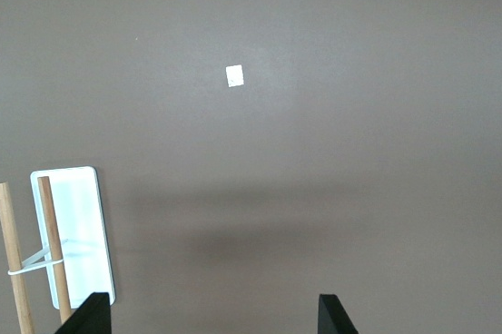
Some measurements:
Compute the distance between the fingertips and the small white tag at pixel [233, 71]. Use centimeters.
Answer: 43.2 centimetres
